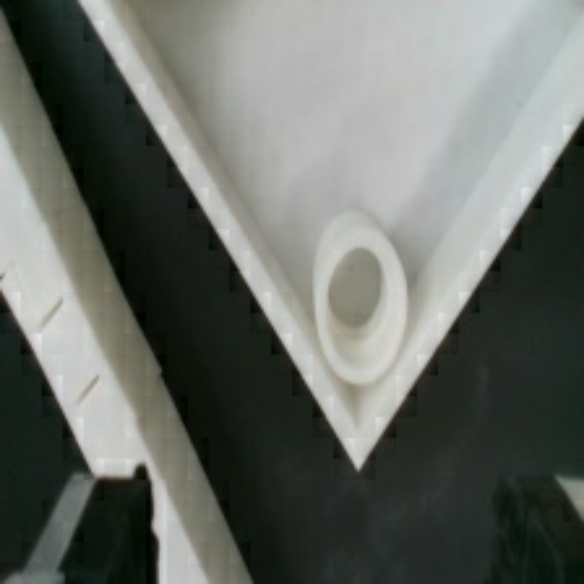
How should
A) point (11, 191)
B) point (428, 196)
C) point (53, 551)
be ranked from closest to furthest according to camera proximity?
1. point (53, 551)
2. point (11, 191)
3. point (428, 196)

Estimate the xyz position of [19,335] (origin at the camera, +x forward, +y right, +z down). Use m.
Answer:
(0.174, -0.116, 0.011)

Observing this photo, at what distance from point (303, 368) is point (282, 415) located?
0.039 meters

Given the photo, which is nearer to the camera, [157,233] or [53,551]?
[53,551]

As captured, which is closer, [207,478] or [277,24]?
[277,24]

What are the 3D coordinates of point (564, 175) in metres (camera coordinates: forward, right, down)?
(0.167, 0.109, -0.025)

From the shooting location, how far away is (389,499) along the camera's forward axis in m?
0.185

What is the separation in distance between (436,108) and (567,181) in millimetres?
57

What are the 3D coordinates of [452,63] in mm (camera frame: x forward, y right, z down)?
(161, 61, -49)

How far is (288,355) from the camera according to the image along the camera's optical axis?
0.177m

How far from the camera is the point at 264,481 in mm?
184

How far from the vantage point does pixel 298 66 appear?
0.161 m

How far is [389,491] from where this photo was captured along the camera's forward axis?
185mm

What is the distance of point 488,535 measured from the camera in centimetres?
18.8

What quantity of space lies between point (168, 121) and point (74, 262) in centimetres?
4.8

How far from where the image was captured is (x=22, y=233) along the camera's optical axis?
0.143 m

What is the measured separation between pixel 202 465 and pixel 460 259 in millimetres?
118

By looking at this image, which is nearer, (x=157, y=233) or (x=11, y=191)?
(x=11, y=191)

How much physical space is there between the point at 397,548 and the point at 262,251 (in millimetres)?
101

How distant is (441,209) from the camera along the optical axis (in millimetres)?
168

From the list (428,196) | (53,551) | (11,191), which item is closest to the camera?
(53,551)

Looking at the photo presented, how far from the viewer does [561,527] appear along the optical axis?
0.072m

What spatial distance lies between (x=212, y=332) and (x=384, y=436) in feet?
0.260
